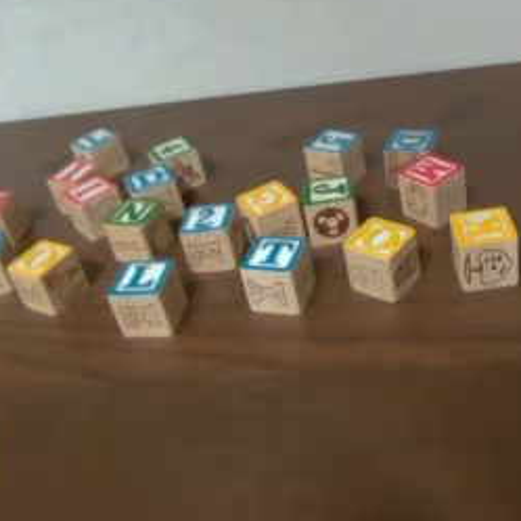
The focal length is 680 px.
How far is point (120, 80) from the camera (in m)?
0.652
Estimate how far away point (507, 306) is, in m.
0.345
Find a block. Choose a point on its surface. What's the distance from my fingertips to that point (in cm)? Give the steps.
Where the fingertips would meet: at (307, 440), depth ≈ 9.5 cm
Block: at (379, 245), depth ≈ 35.6 cm
Forward = object depth − fingertip depth = 35.6 − 9.5 = 26.1 cm
Right of the fingertips ≈ 3.7 cm
Down from the fingertips ≈ -0.6 cm
Distance = √(forward² + right² + down²) = √(26.1² + 3.7² + (-0.6)²) = 26.4 cm
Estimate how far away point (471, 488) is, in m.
0.264
